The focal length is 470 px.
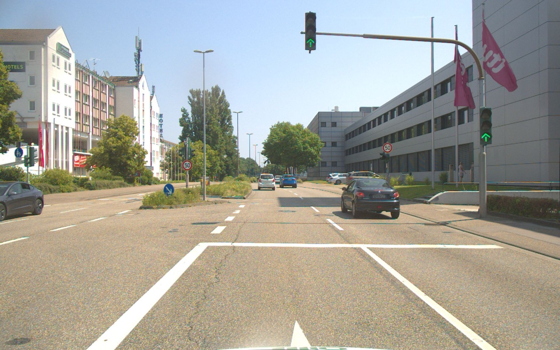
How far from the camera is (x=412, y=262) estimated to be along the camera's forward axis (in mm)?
8433

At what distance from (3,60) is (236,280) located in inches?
1219

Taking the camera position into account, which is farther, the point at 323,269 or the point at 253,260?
the point at 253,260

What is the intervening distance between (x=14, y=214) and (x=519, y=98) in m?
26.8

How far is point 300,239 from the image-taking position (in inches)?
441

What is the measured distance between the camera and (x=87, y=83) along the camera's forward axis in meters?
70.9

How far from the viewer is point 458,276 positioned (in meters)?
7.34

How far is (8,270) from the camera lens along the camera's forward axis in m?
7.49

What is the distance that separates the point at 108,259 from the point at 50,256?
130cm

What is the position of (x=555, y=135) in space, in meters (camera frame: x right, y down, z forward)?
(14.37, -1.87, 24.97)

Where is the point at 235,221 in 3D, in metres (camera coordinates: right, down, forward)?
(-1.58, 1.52, 15.10)

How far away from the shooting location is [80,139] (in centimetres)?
7282

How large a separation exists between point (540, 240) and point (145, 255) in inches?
340

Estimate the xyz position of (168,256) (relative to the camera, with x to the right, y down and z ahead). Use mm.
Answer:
(-2151, 1483, 8727)

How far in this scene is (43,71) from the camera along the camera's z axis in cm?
5686

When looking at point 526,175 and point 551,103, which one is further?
point 526,175

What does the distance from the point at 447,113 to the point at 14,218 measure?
131ft

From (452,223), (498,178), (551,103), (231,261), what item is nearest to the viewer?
(231,261)

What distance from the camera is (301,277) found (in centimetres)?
706

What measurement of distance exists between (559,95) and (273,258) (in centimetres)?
2270

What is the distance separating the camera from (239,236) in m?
11.5

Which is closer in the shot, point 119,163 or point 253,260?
point 253,260

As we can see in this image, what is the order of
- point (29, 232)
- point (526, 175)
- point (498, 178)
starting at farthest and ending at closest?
point (498, 178), point (526, 175), point (29, 232)
